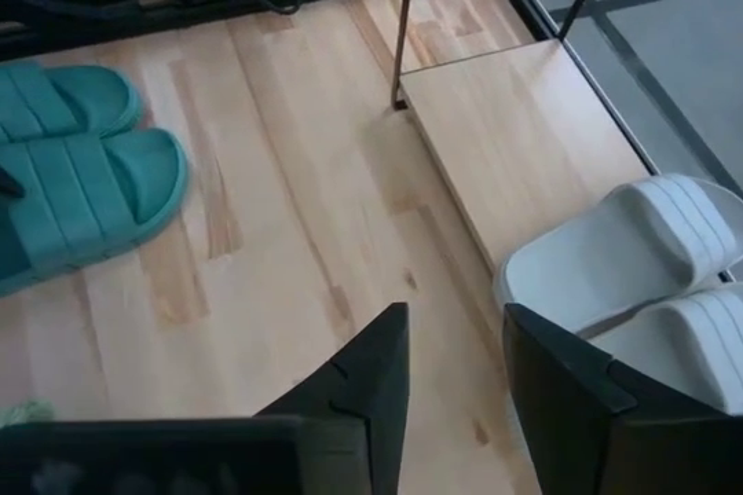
The sideways correction needed to align the end effector with the teal slide seen at (101, 187) is 10.8 inches to the left.
The distance from the fingertips to the pale grey rubbery slide sandal seen at (633, 253) is 12.4 inches.
